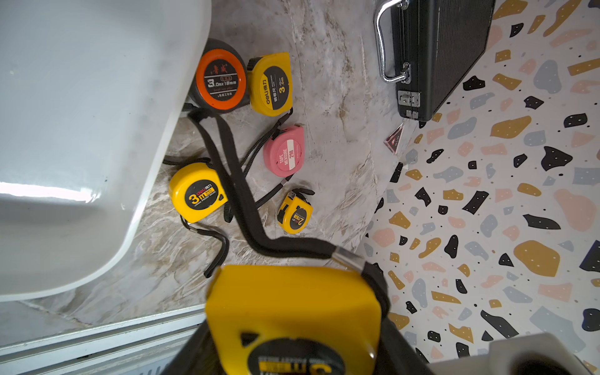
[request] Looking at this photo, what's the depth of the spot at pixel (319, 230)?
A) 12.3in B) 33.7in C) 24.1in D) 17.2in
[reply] D
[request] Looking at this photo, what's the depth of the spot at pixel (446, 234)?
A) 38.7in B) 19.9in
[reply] B
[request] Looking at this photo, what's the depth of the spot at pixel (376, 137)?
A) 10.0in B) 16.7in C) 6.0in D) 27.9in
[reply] B
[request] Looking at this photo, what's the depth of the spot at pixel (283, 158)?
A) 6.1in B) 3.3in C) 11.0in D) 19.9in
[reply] C
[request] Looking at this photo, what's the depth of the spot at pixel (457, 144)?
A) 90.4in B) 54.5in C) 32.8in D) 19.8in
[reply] D
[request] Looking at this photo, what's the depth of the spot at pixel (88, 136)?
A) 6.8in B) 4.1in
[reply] A
